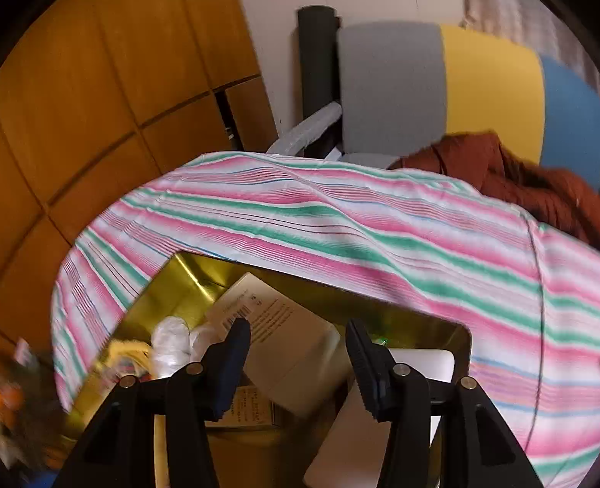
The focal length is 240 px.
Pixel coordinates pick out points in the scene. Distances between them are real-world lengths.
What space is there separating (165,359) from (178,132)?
2.710ft

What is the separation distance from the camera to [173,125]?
2.230 feet

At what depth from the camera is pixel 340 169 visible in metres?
0.348

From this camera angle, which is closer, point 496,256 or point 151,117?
point 496,256

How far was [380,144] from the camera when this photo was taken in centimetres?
74.3

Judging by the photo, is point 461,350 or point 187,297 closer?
point 461,350

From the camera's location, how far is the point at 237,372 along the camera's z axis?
0.082m

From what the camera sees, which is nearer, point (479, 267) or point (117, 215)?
point (479, 267)

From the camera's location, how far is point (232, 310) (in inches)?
5.90

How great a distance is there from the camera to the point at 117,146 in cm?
51.8

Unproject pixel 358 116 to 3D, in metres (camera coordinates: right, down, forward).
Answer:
(0.205, -0.451, 0.726)

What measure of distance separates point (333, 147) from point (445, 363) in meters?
0.872

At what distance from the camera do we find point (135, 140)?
56.8cm

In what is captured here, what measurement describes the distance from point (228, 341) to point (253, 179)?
1.066 feet

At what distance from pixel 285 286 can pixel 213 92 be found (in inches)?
38.31

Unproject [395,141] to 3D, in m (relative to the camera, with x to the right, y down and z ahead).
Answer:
(0.325, -0.355, 0.706)

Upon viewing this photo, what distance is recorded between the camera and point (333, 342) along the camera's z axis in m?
0.129
